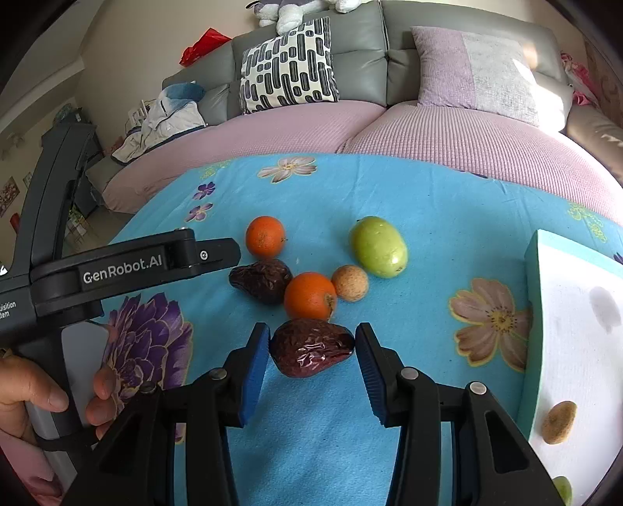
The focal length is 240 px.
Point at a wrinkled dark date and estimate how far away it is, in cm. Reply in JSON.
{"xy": [312, 352], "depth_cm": 11.2}
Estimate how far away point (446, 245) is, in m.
0.18
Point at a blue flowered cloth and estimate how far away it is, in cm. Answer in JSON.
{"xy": [448, 218], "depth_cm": 19.7}
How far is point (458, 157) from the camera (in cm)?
28.3
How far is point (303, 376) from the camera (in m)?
0.11
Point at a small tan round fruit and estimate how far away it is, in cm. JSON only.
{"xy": [349, 283], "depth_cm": 15.6}
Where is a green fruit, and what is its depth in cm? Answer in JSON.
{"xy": [379, 247], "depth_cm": 15.8}
